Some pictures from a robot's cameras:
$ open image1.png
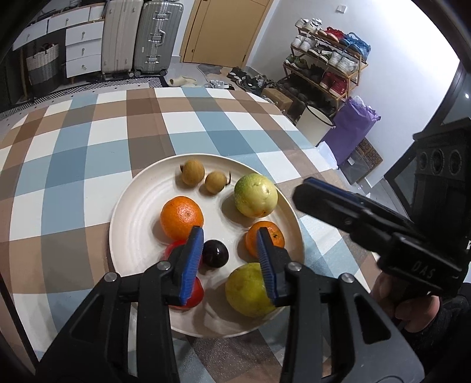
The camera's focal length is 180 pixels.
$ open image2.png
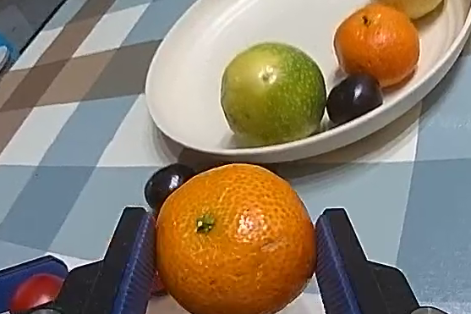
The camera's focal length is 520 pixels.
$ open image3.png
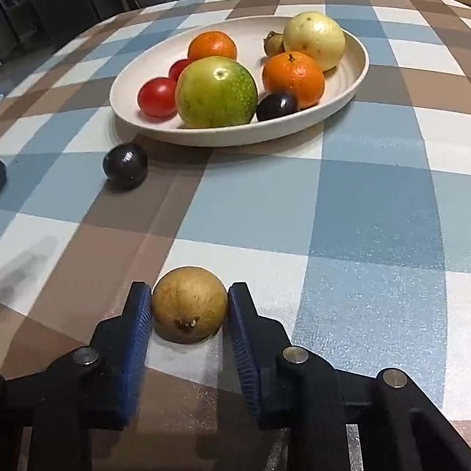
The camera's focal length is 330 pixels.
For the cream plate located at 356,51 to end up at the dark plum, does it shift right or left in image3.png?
left

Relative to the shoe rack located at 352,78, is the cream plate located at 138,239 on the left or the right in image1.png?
left

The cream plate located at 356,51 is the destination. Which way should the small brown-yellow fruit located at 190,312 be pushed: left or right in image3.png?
right

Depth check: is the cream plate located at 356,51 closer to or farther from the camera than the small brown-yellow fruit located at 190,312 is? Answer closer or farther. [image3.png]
farther

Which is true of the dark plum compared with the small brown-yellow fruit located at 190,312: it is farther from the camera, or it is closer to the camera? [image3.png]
farther

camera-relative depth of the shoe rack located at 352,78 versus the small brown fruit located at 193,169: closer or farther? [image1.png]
farther

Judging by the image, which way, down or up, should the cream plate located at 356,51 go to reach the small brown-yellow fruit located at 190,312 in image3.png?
down

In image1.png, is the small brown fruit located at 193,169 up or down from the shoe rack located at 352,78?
down

